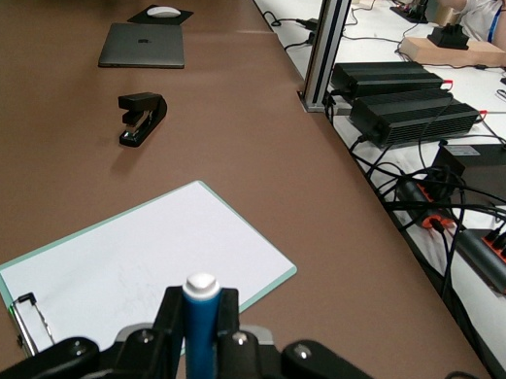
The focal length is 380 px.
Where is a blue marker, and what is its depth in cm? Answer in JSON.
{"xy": [201, 290], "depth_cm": 14.7}
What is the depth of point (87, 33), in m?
1.09
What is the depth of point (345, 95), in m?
0.90
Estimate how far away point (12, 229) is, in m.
0.50
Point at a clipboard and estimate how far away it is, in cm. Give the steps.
Pixel: (95, 283)
Edge pixels: (19, 332), (255, 230)
Size in pixels = √((255 - 19)² + (332 - 230)²) = 257 px
Actual size ≈ 30.8 cm
Depth = focal length × actual size / size in pixels = 380 × 30.8 / 257 = 45.5 cm
